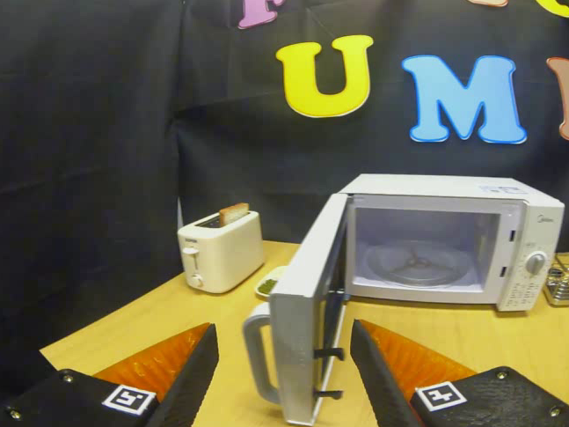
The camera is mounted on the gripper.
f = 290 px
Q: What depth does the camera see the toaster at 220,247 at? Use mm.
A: 571 mm
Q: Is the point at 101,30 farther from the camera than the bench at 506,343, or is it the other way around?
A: the point at 101,30
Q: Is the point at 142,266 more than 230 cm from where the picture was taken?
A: no
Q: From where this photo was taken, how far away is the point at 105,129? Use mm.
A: 747 mm
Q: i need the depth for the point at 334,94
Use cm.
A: 80.1 cm
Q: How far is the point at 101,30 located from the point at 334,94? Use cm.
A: 84.2 cm
